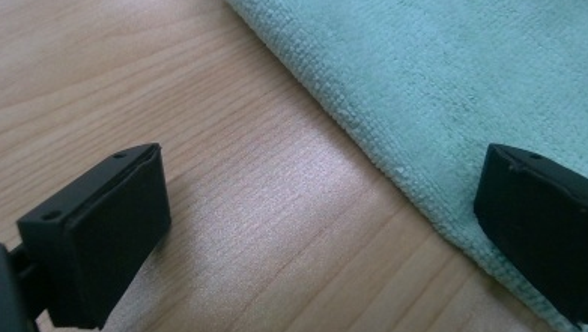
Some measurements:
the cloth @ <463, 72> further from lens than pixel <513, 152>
Yes

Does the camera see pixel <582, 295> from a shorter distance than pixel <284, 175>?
Yes

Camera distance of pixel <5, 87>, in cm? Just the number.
11.4

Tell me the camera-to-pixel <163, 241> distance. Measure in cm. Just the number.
9.5

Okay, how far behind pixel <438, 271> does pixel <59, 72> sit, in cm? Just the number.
2.4

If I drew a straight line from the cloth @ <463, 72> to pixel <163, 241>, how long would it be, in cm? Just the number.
10.6

